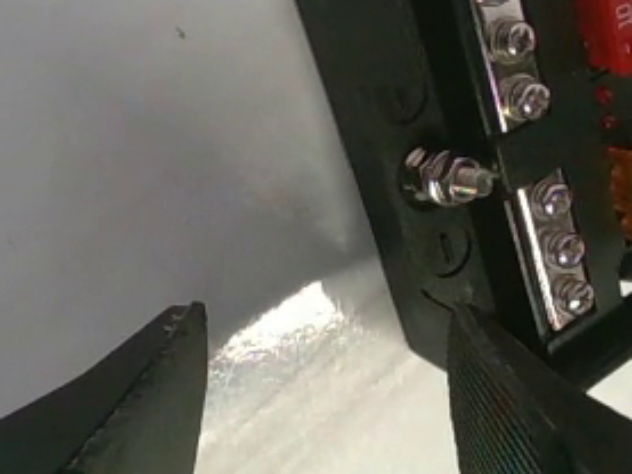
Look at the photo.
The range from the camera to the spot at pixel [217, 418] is 160 mm.
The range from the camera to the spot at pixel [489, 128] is 144 mm.
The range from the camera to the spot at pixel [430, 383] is 183 mm.
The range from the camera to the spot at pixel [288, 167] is 156 mm.
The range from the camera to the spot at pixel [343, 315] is 169 mm.
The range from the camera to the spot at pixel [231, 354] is 159 mm.
